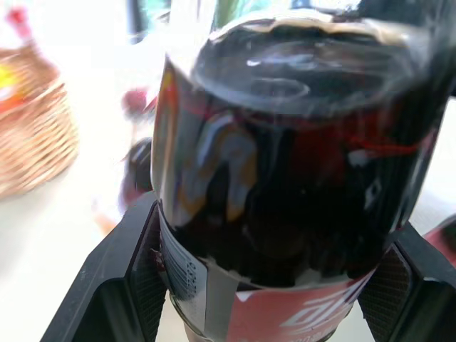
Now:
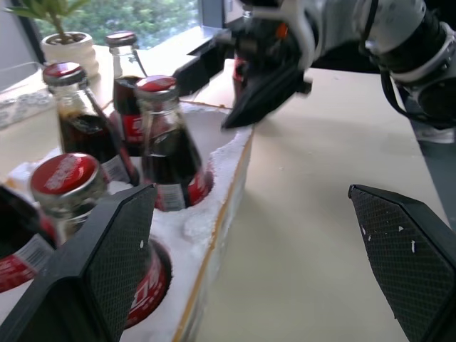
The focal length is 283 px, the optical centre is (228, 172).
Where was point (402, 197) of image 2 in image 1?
on the gripper
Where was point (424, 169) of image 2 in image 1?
out of view
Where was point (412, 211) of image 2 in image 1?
on the gripper
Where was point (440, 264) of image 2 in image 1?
on the gripper
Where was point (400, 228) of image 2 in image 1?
on the gripper
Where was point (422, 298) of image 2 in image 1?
on the gripper
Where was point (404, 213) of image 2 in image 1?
on the gripper
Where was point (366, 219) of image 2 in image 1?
on the gripper
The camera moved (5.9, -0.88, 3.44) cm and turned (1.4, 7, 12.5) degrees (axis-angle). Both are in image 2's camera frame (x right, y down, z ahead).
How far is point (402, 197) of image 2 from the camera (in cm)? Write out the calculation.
Match in image 1: it moves with the camera, so can't triangulate
Depth ≈ 8.1 cm
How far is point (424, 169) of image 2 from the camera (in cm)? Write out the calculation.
Match in image 1: out of view, so can't triangulate
Depth ≈ 38.6 cm
